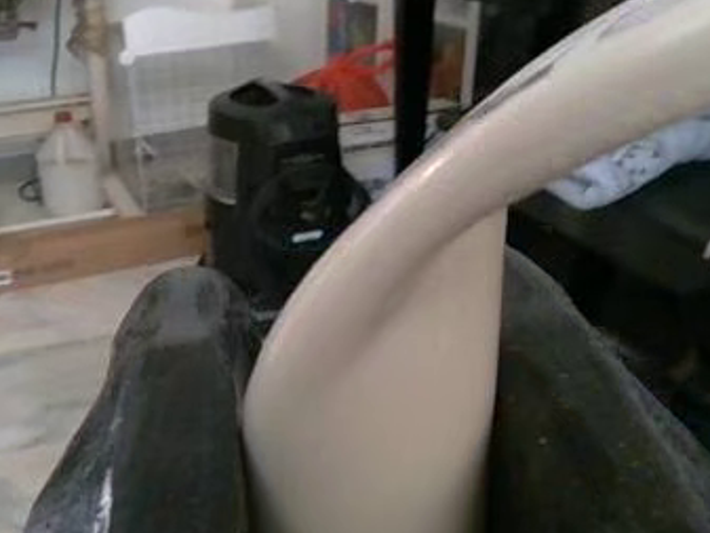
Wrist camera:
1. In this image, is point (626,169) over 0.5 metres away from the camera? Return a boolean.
true
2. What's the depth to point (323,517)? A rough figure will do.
The camera sees point (323,517) at a depth of 0.07 metres.
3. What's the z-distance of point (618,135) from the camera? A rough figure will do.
The camera is separated from point (618,135) by 0.07 metres.
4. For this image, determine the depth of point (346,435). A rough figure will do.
Point (346,435) is at a depth of 0.06 metres.
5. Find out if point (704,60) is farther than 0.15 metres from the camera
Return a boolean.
false
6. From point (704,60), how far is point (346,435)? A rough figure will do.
The actual distance between point (704,60) and point (346,435) is close to 0.04 metres.
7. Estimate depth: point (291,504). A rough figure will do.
The estimated depth of point (291,504) from the camera is 0.07 metres.
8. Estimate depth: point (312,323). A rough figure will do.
In camera coordinates, point (312,323) has a depth of 0.06 metres.
